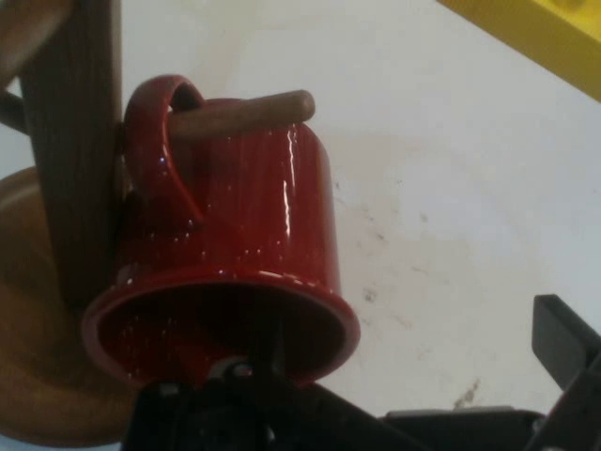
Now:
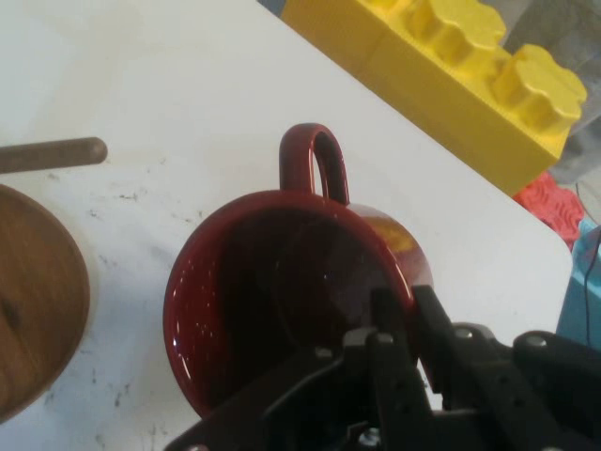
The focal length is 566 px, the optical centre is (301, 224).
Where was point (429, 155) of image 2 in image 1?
[574, 104]
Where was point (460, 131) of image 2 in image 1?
[582, 82]
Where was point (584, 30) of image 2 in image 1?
out of view
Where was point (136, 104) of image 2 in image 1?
[258, 73]
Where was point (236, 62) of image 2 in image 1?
[352, 20]
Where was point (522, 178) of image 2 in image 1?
out of view
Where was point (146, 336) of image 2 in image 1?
hidden
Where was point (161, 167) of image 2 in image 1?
hidden
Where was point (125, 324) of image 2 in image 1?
hidden
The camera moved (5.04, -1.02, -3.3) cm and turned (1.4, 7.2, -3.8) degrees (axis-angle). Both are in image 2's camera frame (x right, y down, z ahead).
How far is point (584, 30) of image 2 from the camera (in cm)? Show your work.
Match in image 1: out of view, so can't triangulate
Estimated depth ≈ 102.9 cm
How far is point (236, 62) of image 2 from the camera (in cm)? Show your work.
Match in image 1: (352, 20)
Lens distortion: small
Without the rotation = (352, 20) rotated by (-1.4, -7.2, 3.8) degrees = (293, 38)
Disparity in x = 293 - 236 = 57 px
Pixels from centre = 293 - 301 = -8 px
Depth = (focal length * move right - pixels from centre * move ahead) / disparity = (566 * 5.04 - (-8) * (-3.3)) / 57 = (2852.64 - 26.4) / 57 = 2826.24 / 57 = 49.6 cm
